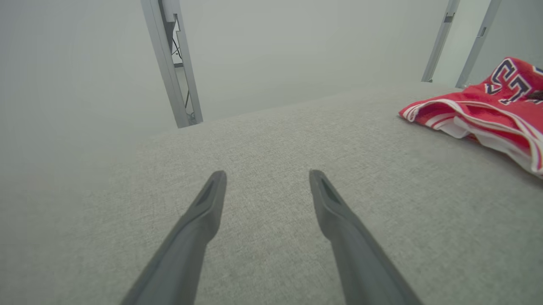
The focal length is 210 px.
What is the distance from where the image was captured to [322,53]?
628 mm

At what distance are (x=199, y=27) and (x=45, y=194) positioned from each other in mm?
443

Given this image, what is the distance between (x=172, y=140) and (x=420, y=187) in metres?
0.259

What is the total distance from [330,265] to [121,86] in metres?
0.538

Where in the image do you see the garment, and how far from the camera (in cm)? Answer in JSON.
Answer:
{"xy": [487, 109], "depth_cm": 20.8}

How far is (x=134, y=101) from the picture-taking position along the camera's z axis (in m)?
0.472

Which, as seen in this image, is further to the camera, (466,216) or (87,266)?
(466,216)

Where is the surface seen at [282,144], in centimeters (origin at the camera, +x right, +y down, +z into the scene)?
(1.2, -1.8, 22.0)

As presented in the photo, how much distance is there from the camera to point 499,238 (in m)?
0.125

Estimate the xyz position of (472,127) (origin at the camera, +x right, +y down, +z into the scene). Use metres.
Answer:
(0.202, -0.035, 0.201)

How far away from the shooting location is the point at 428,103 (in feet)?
0.766

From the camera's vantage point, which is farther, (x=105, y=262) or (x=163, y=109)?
(x=163, y=109)

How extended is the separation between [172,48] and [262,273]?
0.521 metres

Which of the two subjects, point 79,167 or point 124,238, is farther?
point 79,167

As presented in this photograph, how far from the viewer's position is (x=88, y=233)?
135 mm

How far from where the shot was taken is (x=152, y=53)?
0.441 m

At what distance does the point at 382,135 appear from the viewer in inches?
9.03

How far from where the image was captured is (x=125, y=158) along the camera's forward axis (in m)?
0.218
